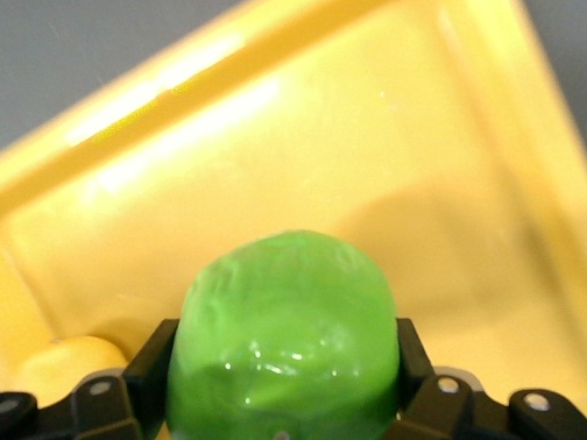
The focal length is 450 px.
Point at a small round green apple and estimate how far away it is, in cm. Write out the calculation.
Location: (282, 340)
Endpoints: (174, 346), (397, 346)
Span in the image = 397 - 174 = 223 px
Physical span: about 6.3 cm
Distance = focal length * physical span / span in the image = 450 * 6.3 / 223 = 12.7 cm
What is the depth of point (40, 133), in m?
0.235
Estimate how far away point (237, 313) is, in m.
0.124
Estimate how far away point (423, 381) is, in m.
0.116
